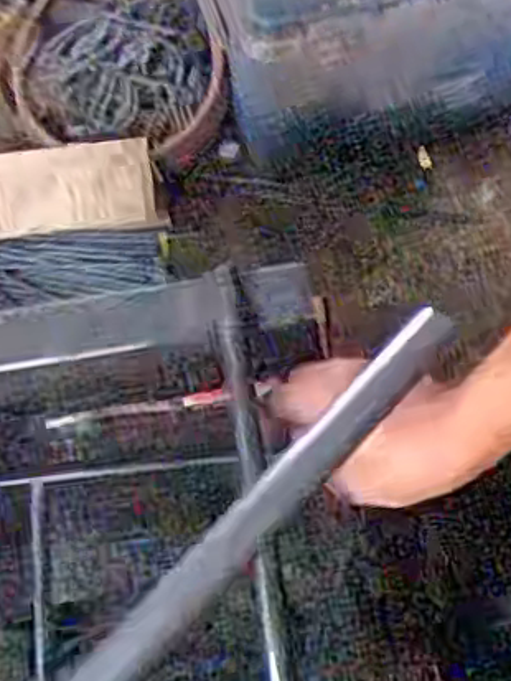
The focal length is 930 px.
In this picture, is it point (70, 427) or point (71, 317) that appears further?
point (71, 317)

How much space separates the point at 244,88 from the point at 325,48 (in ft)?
0.49

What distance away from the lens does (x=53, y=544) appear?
56.9cm

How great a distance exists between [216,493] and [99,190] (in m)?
0.81

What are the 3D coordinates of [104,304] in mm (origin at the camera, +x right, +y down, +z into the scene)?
(-224, -56, 1404)

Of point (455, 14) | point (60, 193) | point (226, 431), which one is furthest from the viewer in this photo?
point (60, 193)

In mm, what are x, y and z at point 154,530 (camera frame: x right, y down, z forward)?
(-60, 112, 574)

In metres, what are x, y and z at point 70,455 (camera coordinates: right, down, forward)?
(-0.112, 0.069, 0.586)

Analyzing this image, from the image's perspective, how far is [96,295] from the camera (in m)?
1.39

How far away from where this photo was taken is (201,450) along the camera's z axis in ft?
1.91

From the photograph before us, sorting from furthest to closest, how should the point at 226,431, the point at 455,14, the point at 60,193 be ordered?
the point at 60,193, the point at 455,14, the point at 226,431

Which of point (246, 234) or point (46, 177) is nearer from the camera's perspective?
point (46, 177)

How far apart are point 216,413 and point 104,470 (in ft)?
0.25

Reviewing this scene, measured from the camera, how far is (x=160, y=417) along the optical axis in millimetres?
590

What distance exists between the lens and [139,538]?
1.883 feet

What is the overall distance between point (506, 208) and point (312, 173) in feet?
1.10

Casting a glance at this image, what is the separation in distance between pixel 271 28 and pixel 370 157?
32.6 cm

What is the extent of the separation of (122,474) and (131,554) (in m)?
0.05

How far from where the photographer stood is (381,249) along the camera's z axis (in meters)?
1.44

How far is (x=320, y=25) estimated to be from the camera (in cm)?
109.9

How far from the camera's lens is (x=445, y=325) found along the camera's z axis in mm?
354

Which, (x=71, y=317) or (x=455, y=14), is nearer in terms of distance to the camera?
(x=455, y=14)

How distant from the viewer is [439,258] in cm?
144.6
